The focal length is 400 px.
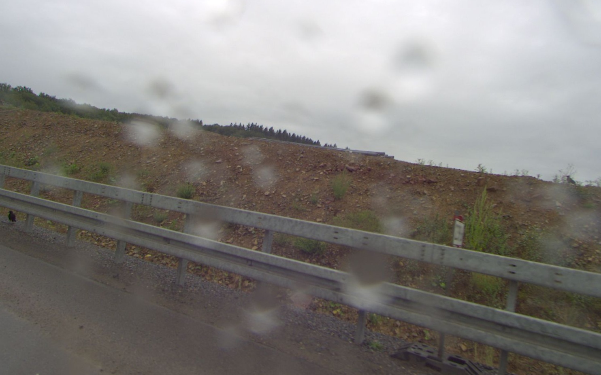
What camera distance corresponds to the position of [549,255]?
28.9 ft

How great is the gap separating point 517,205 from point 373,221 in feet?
12.0

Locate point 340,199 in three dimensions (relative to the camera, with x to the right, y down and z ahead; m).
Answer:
(1.20, 0.35, 11.97)

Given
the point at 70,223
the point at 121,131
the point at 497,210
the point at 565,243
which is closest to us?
the point at 70,223

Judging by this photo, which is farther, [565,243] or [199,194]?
[199,194]

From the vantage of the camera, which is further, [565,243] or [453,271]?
[565,243]

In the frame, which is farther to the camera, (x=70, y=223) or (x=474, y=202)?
(x=474, y=202)

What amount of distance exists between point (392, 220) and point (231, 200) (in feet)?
16.6

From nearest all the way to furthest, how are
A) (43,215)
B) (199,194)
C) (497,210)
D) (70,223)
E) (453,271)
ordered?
(453,271) < (70,223) < (43,215) < (497,210) < (199,194)

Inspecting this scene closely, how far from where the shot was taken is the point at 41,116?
80.4 ft

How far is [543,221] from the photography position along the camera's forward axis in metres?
9.87

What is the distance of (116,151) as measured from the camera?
18.0 m

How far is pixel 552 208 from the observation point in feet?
33.4

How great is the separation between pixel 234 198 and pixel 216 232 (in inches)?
74.0

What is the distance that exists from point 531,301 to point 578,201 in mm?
3841

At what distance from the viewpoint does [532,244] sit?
354 inches

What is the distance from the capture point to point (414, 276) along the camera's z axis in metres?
9.00

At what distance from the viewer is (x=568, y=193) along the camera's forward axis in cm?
1058

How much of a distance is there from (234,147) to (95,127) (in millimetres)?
9934

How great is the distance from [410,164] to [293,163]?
13.1 feet

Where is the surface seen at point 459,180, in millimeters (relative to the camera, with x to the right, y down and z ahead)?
(4651, -196, 11899)

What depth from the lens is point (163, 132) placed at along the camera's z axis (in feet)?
62.2

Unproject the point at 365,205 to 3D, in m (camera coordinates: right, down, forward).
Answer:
(1.87, 0.50, 11.61)
